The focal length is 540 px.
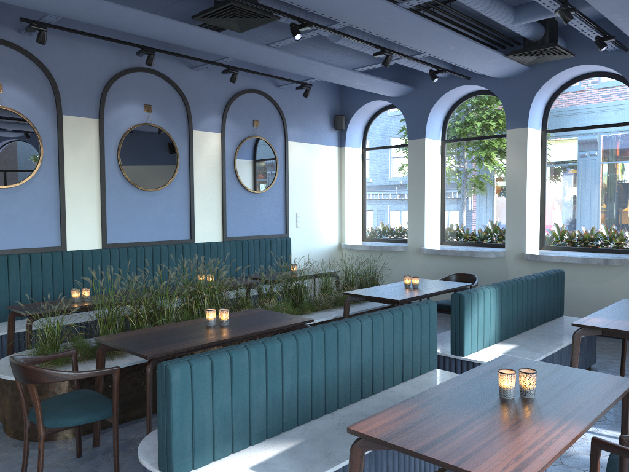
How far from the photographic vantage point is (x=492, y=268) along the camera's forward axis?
776 cm

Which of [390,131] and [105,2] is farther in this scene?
[390,131]

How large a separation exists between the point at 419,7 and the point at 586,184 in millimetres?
3398

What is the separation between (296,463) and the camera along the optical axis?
2510 mm

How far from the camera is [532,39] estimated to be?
21.0 ft

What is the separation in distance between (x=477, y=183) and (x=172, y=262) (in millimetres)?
4691

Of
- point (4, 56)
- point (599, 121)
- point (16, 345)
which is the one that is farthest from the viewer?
point (599, 121)

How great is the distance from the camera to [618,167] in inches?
277

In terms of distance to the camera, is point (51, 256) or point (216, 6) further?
point (51, 256)

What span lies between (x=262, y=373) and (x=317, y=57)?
6.53 m

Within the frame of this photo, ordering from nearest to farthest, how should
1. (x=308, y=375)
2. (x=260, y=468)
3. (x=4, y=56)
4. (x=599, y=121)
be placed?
(x=260, y=468), (x=308, y=375), (x=4, y=56), (x=599, y=121)

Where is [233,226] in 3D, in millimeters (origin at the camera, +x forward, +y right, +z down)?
(7928, -1176, -139)

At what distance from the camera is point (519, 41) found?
289 inches

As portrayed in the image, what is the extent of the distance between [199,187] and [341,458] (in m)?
5.48

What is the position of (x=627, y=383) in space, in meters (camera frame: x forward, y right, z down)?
(2.68, 1.54, 0.72)

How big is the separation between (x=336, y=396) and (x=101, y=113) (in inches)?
190

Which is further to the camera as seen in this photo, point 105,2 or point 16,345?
point 16,345

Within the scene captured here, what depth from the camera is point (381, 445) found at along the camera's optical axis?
6.72ft

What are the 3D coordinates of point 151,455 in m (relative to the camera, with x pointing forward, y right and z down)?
(2.60, -0.78, 1.05)

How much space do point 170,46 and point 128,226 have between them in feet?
7.91

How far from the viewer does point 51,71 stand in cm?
602

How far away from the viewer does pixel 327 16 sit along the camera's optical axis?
210 inches

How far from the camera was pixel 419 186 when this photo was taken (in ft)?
28.0
